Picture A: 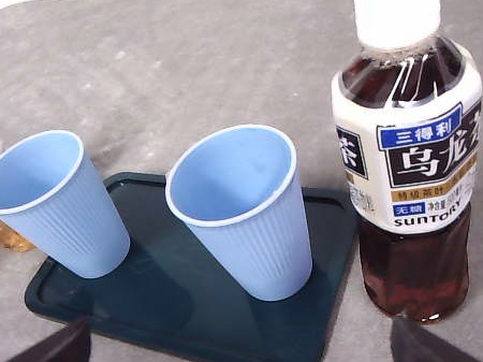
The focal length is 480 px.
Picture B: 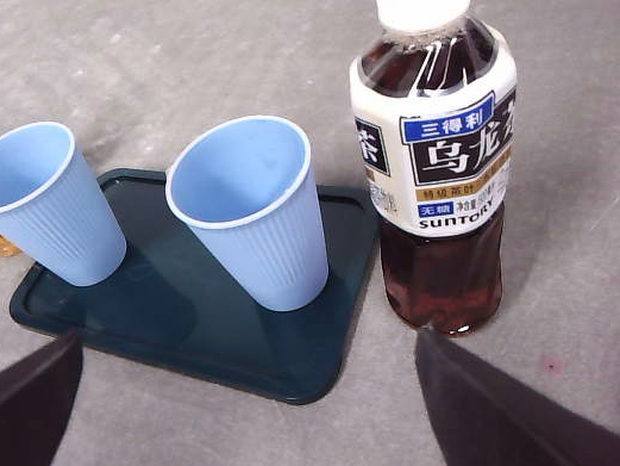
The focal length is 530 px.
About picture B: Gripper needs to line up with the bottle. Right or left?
right
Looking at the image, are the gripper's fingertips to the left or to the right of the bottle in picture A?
left
